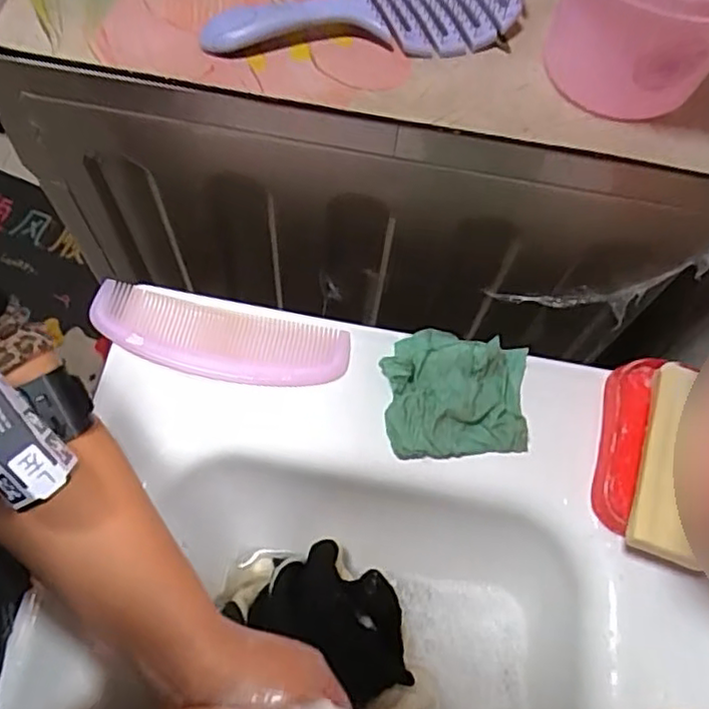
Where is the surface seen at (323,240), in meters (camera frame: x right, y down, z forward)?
(-0.028, -0.098, 0.577)

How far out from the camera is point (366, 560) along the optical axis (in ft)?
1.791

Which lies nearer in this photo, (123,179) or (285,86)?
(285,86)

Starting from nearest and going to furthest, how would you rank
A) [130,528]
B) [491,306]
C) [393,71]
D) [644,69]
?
[130,528], [644,69], [393,71], [491,306]

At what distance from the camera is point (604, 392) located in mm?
506

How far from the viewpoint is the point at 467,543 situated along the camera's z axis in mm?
524

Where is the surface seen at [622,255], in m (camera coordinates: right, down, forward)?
(0.204, -0.076, 0.525)

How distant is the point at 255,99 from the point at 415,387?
230mm

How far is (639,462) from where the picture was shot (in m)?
0.484

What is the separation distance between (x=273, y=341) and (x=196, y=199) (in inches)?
5.74

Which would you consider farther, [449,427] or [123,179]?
[123,179]

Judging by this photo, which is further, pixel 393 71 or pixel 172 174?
pixel 172 174

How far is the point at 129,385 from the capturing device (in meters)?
0.497

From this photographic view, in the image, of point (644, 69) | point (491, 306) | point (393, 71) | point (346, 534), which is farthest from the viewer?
point (491, 306)

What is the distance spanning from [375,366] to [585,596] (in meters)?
0.217

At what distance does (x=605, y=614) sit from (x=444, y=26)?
0.413 m

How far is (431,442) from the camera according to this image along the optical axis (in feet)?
1.572

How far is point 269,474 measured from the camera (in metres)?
0.499

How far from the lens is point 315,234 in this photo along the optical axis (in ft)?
1.872

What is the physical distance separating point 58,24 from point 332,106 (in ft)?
0.685

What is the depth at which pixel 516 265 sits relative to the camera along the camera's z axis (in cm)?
57.0

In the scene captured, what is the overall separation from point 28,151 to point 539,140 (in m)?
0.405

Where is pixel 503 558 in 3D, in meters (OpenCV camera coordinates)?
(0.116, 0.160, 0.527)
